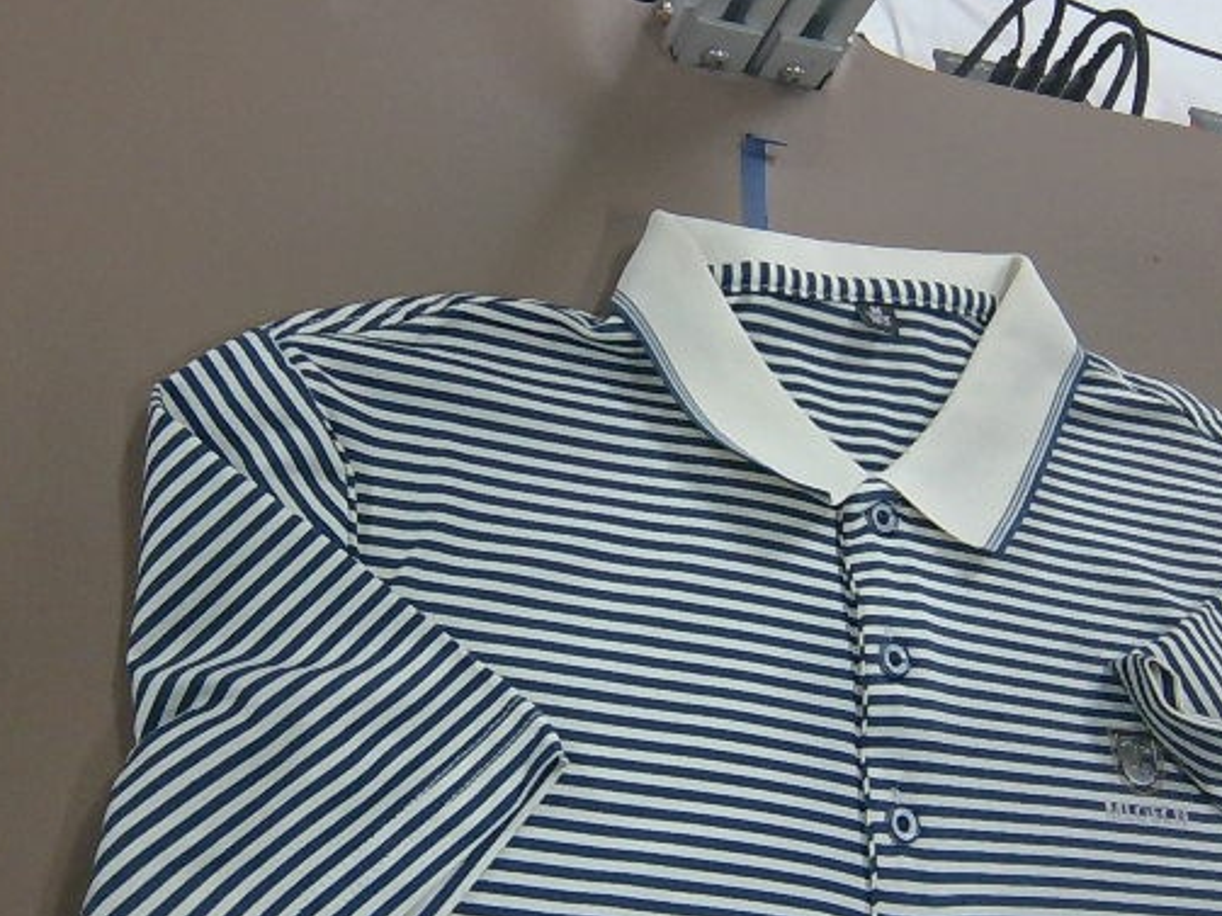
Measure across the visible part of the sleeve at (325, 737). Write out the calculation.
True size ≈ 11.3 cm
Opposite edges: (137, 706), (553, 776)
Size in pixels = √((553 − 137)² + (776 − 706)²) = 422 px
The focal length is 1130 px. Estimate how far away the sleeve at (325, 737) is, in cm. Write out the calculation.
Depth = focal length × true size ÷ size in pixels = 1130 × 11.3 ÷ 422 = 30.3 cm
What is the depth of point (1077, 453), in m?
0.424
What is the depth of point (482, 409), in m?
0.357
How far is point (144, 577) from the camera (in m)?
0.308
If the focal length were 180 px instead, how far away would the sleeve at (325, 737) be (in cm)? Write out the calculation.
Depth = focal length × true size ÷ size in pixels = 180 × 11.3 ÷ 422 = 4.8 cm
